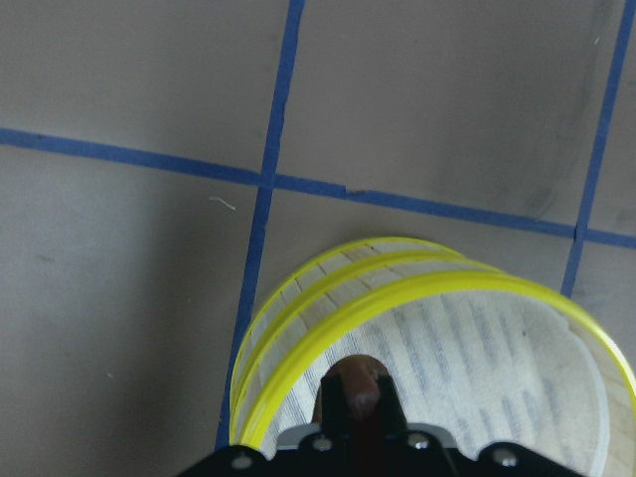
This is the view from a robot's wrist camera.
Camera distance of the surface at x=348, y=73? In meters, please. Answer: Maybe 0.286 m.
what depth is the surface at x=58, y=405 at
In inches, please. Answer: 11.6 in or so.
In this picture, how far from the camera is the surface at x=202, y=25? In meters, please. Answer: It's roughly 0.269 m from the lens.
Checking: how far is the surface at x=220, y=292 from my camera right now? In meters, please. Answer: Roughly 0.297 m from the viewpoint.
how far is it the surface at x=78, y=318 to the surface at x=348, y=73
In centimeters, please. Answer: Estimated: 22.8 cm.
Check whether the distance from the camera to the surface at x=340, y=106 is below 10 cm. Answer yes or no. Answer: no
